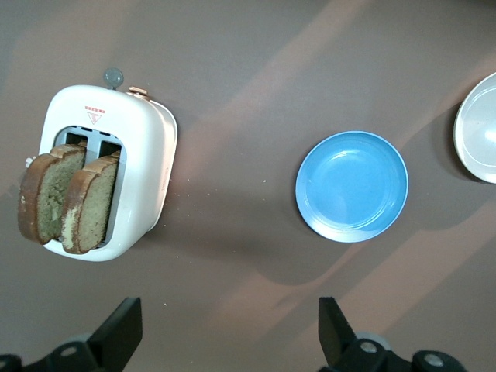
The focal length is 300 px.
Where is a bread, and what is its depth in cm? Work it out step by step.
Pixel: (49, 174)
Edge pixels: (30, 239), (62, 144)
Size in the image = √((62 − 30)² + (239 − 144)²) = 100 px
Physical size ≈ 10.8 cm
Distance = focal length × physical size / size in the image = 300 × 10.8 / 100 = 32.4 cm
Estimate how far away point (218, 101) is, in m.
0.52
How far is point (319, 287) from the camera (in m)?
0.59
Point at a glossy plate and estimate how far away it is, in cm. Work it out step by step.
Pixel: (476, 116)
Edge pixels: (475, 87), (475, 174)
Size in the image = 174 − 87 = 87 px
Physical size ≈ 15.3 cm
Distance = focal length × physical size / size in the image = 300 × 15.3 / 87 = 52.8 cm
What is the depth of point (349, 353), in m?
0.10
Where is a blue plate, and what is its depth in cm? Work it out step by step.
Pixel: (352, 180)
Edge pixels: (296, 186), (408, 186)
Size in the image = 408 − 296 = 112 px
Physical size ≈ 19.9 cm
Distance = focal length × physical size / size in the image = 300 × 19.9 / 112 = 53.3 cm
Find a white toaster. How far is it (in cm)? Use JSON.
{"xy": [116, 120], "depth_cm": 35.8}
